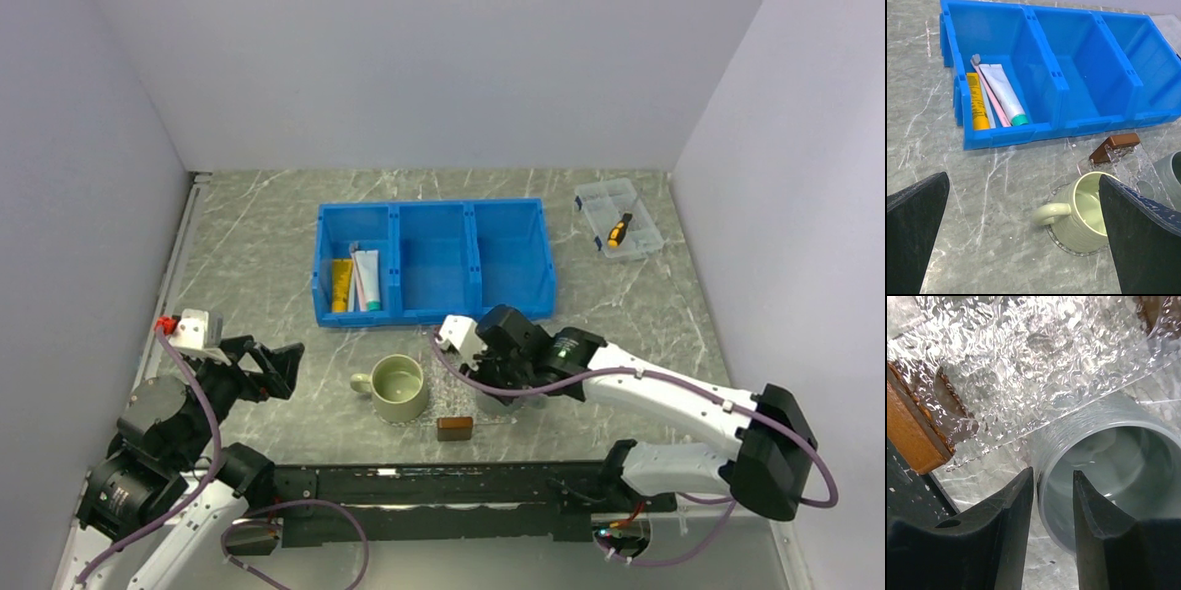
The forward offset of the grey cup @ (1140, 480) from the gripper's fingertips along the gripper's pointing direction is 2.0 cm.
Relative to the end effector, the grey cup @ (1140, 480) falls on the right.
